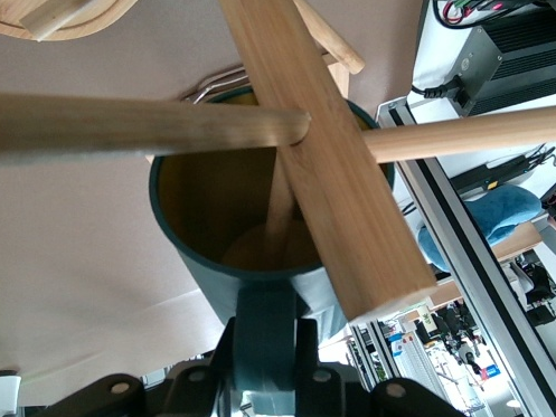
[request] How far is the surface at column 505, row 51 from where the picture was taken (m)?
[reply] 0.47 m.
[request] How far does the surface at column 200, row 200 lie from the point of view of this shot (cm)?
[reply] 18 cm.
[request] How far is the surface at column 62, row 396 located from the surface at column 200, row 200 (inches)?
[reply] 64 in.
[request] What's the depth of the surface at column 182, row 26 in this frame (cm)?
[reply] 36 cm.
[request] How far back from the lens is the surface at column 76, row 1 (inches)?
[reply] 7 in.
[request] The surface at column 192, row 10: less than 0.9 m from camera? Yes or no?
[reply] Yes.
